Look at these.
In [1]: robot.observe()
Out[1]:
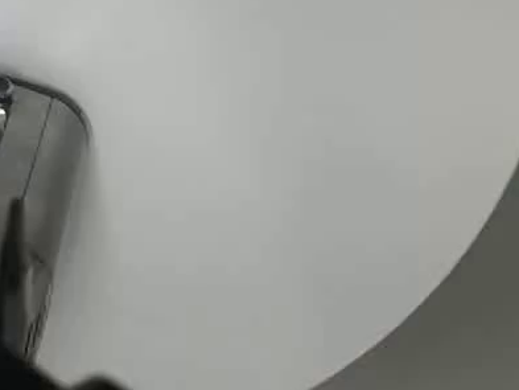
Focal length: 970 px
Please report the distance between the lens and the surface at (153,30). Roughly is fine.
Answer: roughly 67 cm
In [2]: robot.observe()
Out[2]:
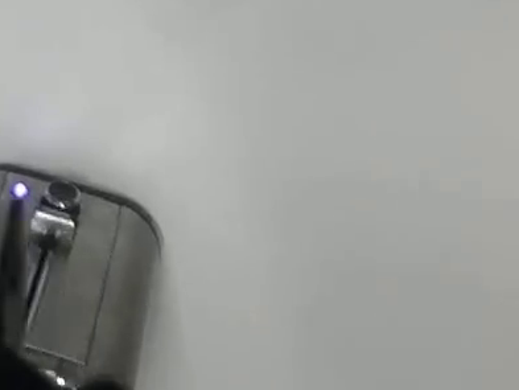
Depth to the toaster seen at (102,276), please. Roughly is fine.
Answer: roughly 58 cm
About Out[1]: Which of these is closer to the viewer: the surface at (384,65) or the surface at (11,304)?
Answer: the surface at (11,304)
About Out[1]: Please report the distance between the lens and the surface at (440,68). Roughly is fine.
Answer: roughly 68 cm
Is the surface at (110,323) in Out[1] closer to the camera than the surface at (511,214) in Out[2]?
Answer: no
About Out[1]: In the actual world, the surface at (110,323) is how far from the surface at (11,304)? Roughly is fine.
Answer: roughly 72 cm
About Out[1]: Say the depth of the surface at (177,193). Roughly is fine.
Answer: roughly 75 cm
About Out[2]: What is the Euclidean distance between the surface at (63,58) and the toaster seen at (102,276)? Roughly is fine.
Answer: roughly 15 cm
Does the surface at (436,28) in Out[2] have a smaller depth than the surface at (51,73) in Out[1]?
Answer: yes
